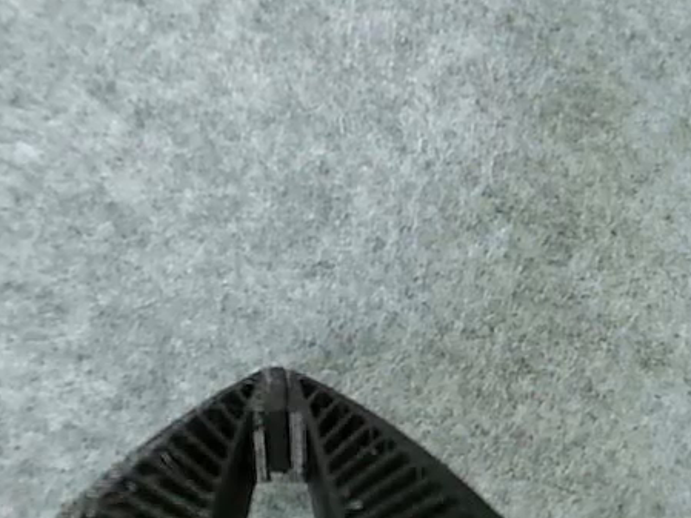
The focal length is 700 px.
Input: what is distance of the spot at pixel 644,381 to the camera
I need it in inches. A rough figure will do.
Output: Estimated at 6 inches.
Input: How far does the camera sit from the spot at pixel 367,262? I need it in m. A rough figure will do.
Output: Approximately 0.14 metres.
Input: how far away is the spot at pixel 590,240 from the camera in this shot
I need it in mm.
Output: The depth is 153 millimetres.
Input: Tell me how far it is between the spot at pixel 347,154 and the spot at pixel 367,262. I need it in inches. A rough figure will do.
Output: Approximately 1 inch.
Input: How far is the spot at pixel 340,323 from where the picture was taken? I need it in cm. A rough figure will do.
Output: 14 centimetres from the camera.
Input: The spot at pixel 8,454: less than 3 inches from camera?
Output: No.
